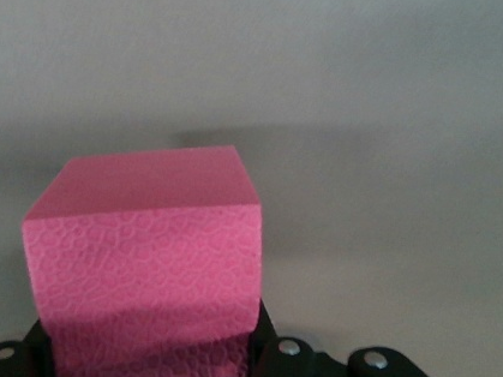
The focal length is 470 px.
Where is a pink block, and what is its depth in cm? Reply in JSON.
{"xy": [143, 241], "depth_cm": 11.0}
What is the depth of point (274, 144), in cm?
22.3
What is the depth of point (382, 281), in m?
0.23
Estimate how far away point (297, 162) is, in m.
0.22
